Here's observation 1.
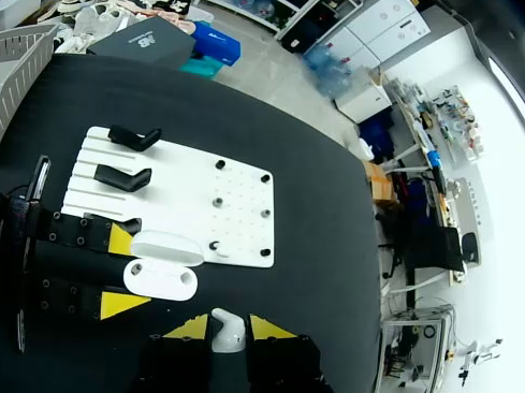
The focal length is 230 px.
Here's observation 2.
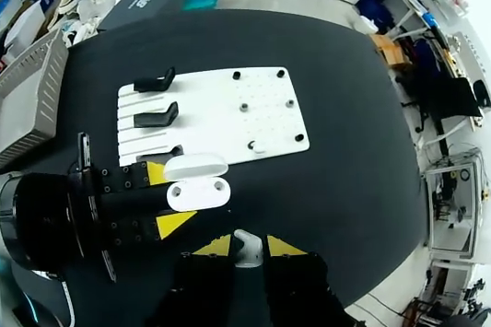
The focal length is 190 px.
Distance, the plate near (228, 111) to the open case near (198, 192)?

7.0 in

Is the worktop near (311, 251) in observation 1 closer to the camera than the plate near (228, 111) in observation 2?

no

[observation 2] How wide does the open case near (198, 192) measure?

1.5 in

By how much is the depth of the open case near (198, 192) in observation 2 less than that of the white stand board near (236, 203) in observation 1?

7.3 in

